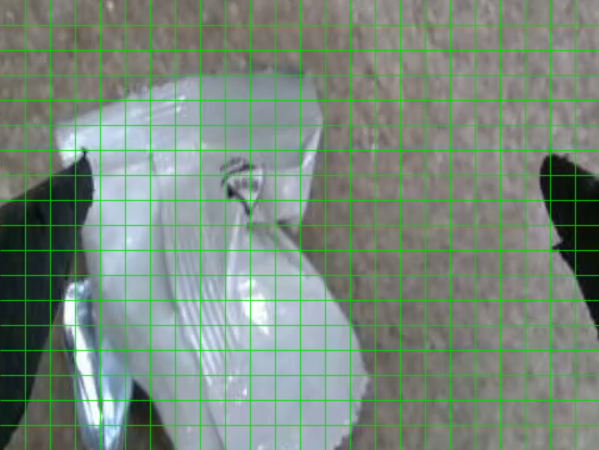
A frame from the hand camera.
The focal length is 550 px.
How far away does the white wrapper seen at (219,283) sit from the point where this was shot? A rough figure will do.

5 in.

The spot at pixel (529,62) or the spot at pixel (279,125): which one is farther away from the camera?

The spot at pixel (529,62).

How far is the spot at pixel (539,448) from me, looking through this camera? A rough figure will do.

6 in.

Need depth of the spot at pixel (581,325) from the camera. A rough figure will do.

6 in.

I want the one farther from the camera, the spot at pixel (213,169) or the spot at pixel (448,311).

The spot at pixel (448,311).

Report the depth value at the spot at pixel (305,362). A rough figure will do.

5 in.

